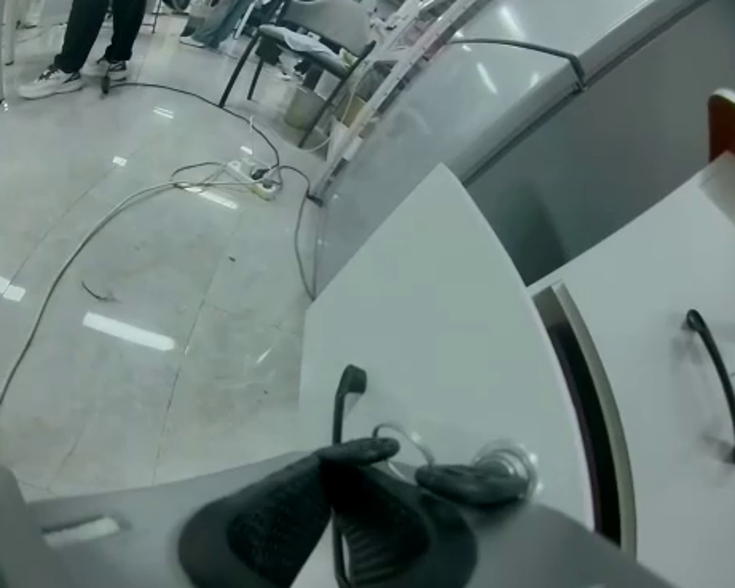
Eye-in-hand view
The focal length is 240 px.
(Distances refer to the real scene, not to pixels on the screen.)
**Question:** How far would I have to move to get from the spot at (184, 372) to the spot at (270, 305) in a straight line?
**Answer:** About 25.0 centimetres

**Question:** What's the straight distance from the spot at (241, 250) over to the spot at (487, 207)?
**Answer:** About 55.7 centimetres

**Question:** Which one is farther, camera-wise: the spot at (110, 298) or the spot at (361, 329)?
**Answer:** The spot at (110, 298)

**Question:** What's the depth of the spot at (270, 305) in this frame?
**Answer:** About 54.6 centimetres

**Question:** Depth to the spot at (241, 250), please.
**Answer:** About 57.8 centimetres

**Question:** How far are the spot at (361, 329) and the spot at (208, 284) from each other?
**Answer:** About 47.6 centimetres

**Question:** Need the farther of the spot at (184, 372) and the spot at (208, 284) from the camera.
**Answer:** The spot at (208, 284)

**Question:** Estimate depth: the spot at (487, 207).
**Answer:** About 40.8 centimetres

